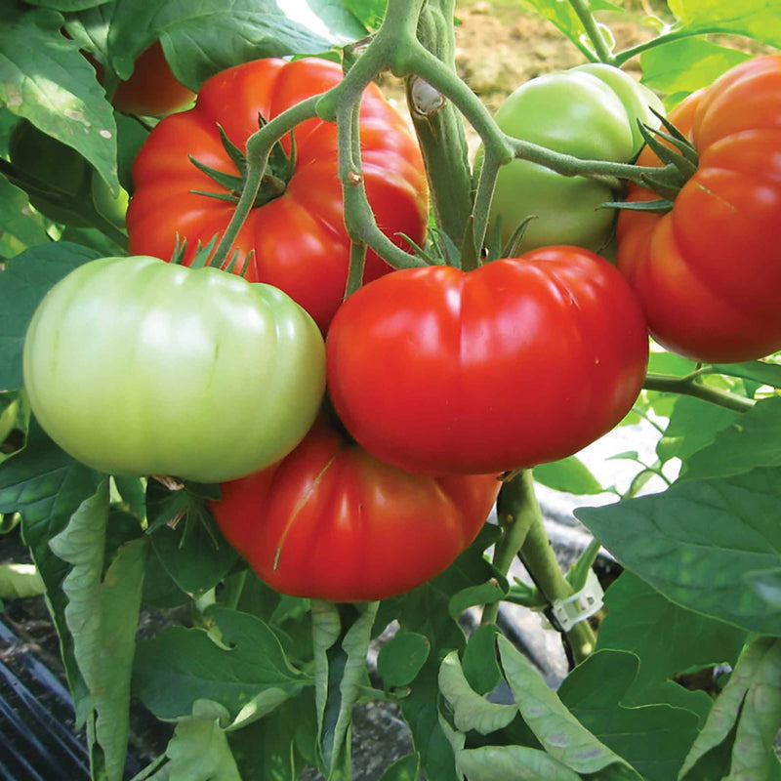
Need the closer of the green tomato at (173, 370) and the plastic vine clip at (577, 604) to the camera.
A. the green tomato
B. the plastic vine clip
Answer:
A
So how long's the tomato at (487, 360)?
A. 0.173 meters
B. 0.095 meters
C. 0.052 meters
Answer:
B
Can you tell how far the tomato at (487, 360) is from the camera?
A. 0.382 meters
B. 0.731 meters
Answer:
A
